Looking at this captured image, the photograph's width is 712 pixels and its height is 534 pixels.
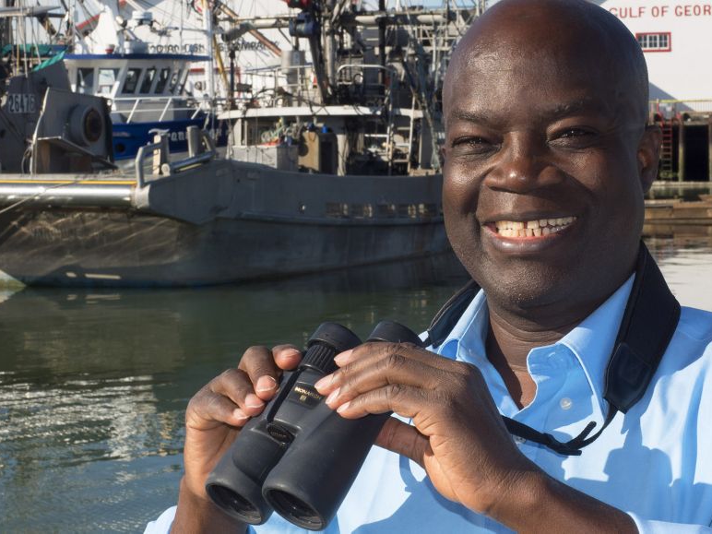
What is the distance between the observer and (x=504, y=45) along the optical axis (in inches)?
62.1

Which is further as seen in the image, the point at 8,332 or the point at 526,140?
the point at 8,332

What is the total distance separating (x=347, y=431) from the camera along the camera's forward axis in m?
1.37

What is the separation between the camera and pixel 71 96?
16.6 meters

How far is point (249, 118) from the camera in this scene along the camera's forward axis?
63.6 feet

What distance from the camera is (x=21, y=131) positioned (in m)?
18.6

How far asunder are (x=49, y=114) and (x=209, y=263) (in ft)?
11.1

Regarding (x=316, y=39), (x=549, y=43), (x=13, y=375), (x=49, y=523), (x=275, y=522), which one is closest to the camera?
(x=549, y=43)

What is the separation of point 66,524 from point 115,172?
9.47 m

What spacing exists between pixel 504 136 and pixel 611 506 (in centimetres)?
55

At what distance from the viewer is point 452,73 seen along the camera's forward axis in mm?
1660

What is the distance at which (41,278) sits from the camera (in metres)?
15.1

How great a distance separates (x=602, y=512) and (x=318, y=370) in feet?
1.28

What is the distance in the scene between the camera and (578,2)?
161 centimetres

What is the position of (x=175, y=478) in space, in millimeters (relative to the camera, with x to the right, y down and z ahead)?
(-957, 1121, 6123)

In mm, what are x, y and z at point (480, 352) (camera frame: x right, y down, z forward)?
(193, 133, 1795)

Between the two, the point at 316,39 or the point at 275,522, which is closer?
the point at 275,522

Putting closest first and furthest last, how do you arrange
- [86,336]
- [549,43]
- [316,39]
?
[549,43] → [86,336] → [316,39]

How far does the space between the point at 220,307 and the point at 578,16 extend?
11.8m

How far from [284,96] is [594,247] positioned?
17700 mm

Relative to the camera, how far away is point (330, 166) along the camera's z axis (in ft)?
58.5

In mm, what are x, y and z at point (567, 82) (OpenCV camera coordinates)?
(284, -247, 1551)
